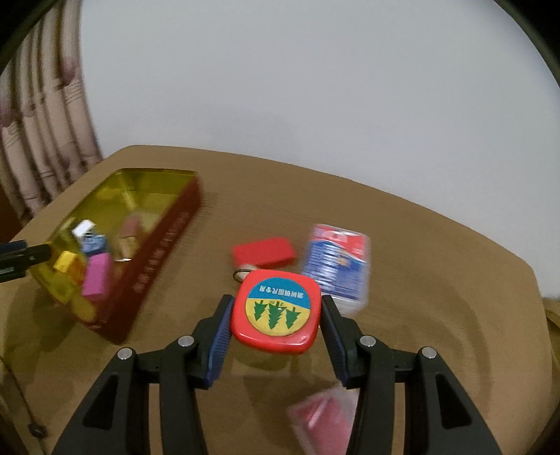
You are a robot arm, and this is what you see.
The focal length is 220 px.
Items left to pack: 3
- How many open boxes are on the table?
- There is one open box on the table.
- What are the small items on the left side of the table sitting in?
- They are sitting in an open box with a dark red outside and a yellow inside.
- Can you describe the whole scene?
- A gripper with black fingers holds a round red object with a yellow and blue face above a brown table. An open box of small colourful items sits on the left, and a few red, blue and pink items lie loose on the table. Behind it are a plain pale wall and part of a curtain.
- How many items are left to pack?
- There are 3 items left to pack.
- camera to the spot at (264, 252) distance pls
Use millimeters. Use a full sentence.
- Looking through the camera, the spot at (264, 252) is about 240 millimetres away.
